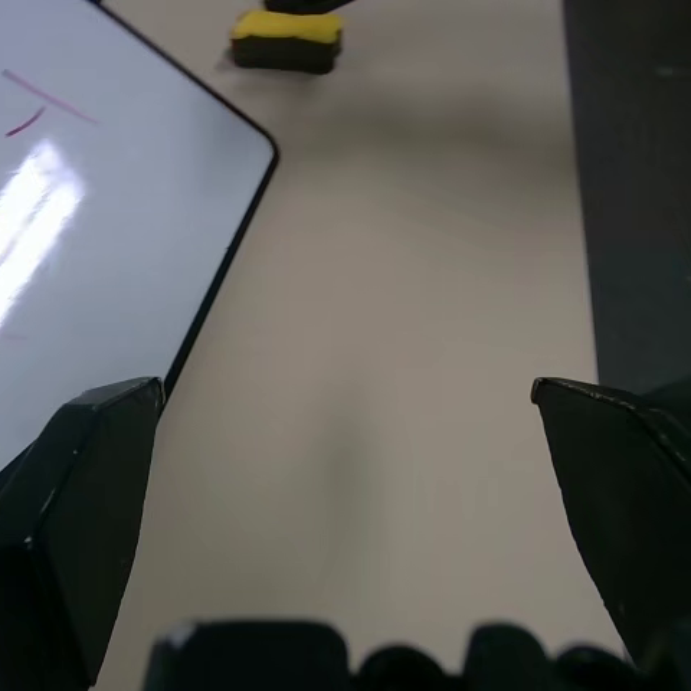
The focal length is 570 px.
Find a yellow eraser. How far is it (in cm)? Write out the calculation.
Pixel: (264, 25)
Endpoints: (235, 24), (342, 29)
Apparent size = √((342 - 235)² + (29 - 24)²) = 107 px
Physical size ≈ 6.0 cm
Distance from the camera = focal length · physical size / apparent size = 570 · 6.0 / 107 = 32.0 cm
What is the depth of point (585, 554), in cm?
8.4
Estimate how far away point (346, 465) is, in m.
0.202
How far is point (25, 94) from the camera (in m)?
0.205
